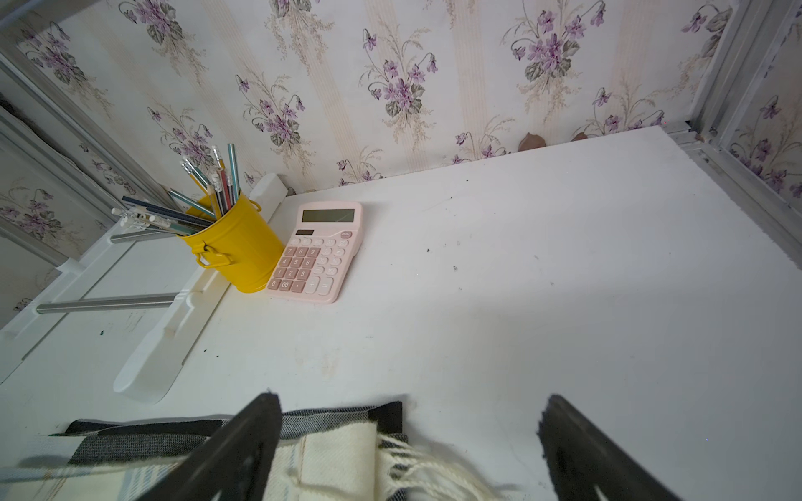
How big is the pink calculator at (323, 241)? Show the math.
Actual size ~ 14.5 cm
Edges: (299, 299), (340, 201)
Size in the image = sqrt((340 - 299)**2 + (299 - 201)**2) = 106 px
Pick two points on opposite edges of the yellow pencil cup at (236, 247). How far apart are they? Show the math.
Actual size ~ 11.0 cm
Edges: (218, 220), (264, 287)
Size in the image = sqrt((264 - 218)**2 + (287 - 220)**2) = 81 px
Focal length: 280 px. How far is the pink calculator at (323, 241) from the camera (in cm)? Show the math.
Depth = focal length * actual size / size in the image = 280 * 14.5 / 106 = 38.3 cm
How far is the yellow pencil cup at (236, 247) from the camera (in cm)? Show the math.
Depth = focal length * actual size / size in the image = 280 * 11.0 / 81 = 38.0 cm
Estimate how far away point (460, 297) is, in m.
0.315
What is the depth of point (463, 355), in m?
0.274
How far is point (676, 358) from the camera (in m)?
0.227
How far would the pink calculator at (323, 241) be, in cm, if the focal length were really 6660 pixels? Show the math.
Depth = focal length * actual size / size in the image = 6660 * 14.5 / 106 = 911.0 cm
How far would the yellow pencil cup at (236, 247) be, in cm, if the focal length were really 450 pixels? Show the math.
Depth = focal length * actual size / size in the image = 450 * 11.0 / 81 = 61.1 cm
